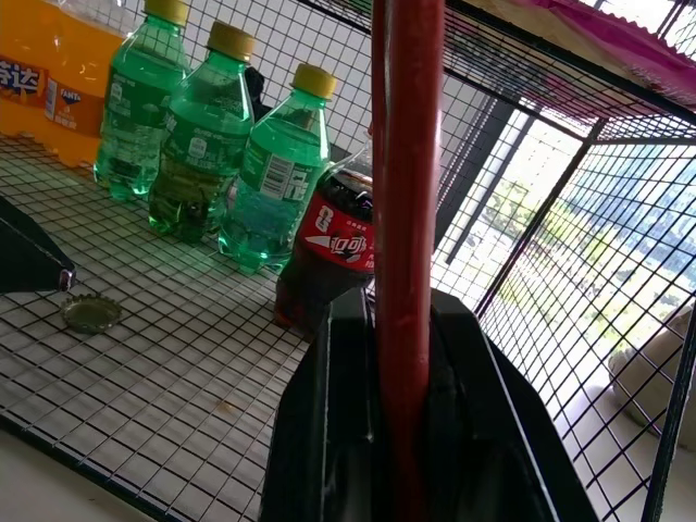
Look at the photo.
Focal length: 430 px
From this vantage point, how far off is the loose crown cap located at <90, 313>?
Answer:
228 millimetres.
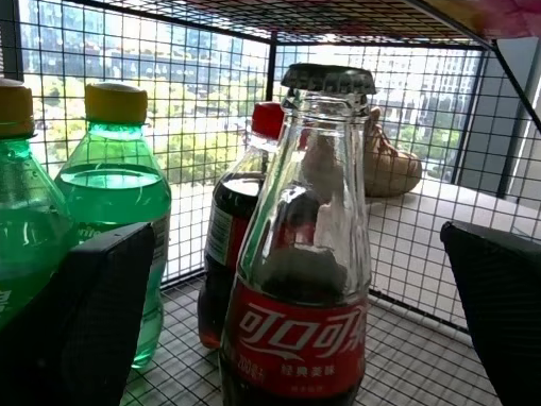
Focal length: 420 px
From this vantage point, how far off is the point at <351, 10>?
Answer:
212 millimetres.
